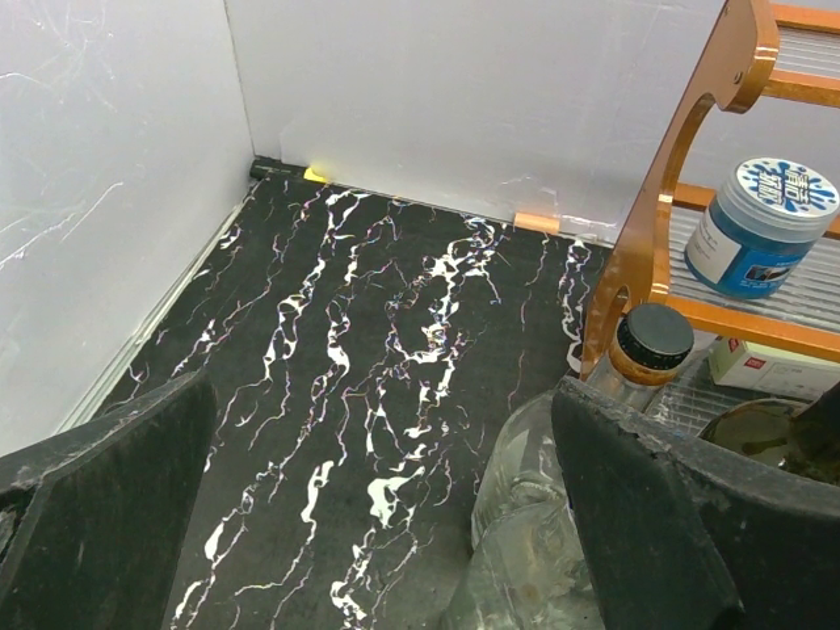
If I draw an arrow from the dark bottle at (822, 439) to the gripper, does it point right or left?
Left.

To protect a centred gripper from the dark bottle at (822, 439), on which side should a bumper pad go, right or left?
Right.

